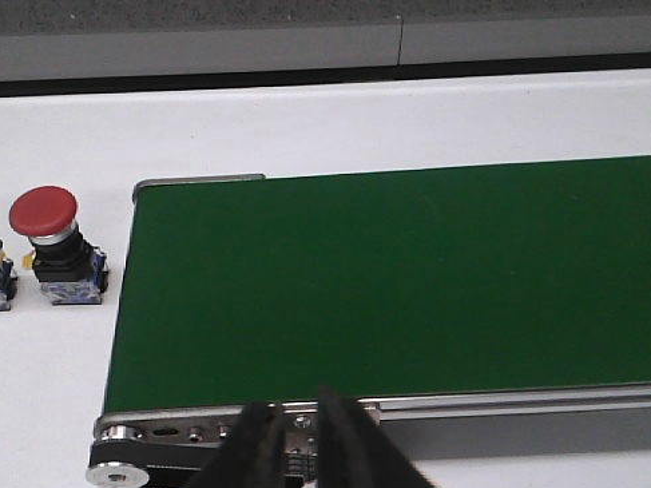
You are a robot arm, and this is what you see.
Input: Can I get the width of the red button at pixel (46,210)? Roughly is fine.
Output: Approximately 4 cm.
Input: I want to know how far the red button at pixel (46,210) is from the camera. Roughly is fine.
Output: Approximately 38 cm.
